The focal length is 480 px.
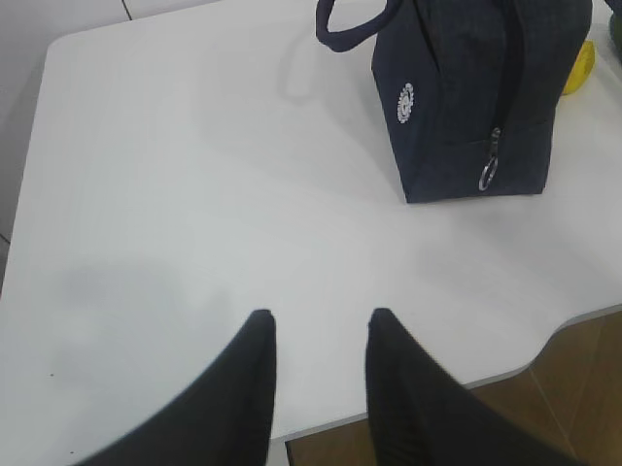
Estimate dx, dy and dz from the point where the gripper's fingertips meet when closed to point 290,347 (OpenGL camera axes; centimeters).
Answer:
(-1.9, -6.6, -25.5)

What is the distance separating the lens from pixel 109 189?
492mm

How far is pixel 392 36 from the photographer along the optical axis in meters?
0.446

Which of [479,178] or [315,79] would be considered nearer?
[479,178]

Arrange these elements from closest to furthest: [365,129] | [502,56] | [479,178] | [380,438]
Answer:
[380,438], [502,56], [479,178], [365,129]

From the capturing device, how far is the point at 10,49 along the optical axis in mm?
631

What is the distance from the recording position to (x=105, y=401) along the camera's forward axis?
0.365 meters

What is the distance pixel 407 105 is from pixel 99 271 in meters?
0.315

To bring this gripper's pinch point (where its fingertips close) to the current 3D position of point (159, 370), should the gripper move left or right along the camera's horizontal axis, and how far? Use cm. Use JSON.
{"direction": "left", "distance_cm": 12.1}

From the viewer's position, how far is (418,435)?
69mm

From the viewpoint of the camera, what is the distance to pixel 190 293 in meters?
0.412

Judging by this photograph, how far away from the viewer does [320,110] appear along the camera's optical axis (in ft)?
1.735

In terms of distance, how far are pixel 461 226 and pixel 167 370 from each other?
0.893 feet

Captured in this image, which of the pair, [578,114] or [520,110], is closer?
[520,110]

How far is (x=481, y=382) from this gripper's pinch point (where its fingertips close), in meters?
0.269

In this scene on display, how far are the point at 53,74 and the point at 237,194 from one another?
0.339m

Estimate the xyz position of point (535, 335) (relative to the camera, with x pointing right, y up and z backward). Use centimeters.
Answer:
(16.8, -8.8, -36.1)

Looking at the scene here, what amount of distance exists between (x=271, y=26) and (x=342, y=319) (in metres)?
0.421

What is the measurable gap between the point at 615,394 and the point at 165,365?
2.599 ft

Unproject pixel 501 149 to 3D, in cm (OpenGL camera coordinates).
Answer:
(15.5, 5.6, -39.1)

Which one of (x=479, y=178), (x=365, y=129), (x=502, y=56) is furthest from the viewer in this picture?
(x=365, y=129)

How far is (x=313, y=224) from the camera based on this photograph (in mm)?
441

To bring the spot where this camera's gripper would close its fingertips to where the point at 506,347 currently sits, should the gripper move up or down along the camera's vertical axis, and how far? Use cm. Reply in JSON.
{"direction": "down", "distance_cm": 6.1}

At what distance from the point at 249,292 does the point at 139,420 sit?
12.4cm

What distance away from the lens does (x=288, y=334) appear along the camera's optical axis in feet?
1.251

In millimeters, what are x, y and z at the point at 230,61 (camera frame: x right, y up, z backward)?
(-100, 194, -597)

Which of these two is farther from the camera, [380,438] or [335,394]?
[335,394]
